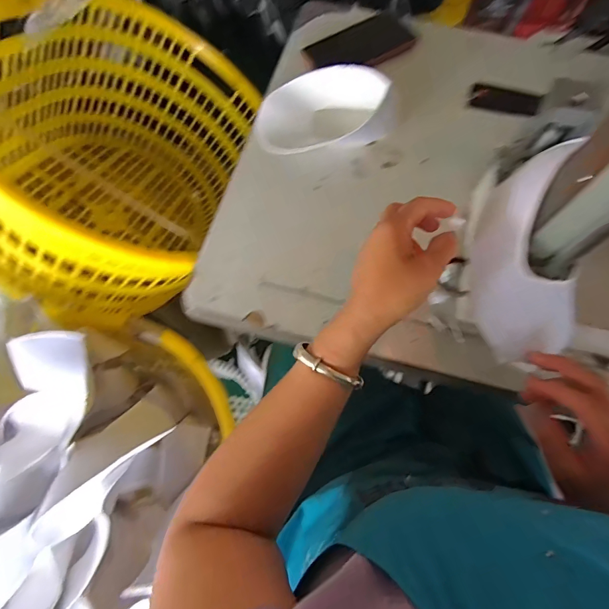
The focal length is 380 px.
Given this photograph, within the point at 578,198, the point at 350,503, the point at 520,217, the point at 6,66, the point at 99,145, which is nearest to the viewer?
the point at 578,198

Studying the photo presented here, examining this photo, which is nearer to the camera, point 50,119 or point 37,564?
point 37,564

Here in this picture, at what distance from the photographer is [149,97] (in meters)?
0.863

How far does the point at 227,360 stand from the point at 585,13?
7.406 feet

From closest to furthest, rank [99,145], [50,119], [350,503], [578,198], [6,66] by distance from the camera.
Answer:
[578,198], [350,503], [6,66], [50,119], [99,145]

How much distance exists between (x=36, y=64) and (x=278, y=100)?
468 millimetres

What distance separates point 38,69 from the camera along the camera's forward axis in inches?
25.96

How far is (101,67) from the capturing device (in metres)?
0.758

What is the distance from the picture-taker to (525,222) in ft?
1.028

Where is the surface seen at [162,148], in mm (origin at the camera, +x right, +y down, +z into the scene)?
(-349, -384, 941)

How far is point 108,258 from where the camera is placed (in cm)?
48.3

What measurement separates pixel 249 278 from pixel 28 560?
1.238ft

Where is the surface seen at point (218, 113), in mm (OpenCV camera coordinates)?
(-200, -444, 890)

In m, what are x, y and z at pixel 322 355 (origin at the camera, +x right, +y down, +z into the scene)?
(0.014, 0.038, 0.287)

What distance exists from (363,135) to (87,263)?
38.8cm

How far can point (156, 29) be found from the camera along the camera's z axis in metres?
0.757

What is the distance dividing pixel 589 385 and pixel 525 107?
25.4 cm

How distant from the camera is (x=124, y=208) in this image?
822 mm

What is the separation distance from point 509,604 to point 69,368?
0.433 metres

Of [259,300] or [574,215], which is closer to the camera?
[574,215]

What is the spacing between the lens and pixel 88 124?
0.850 metres

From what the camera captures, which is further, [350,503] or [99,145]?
[99,145]

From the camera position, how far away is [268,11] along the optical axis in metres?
1.460
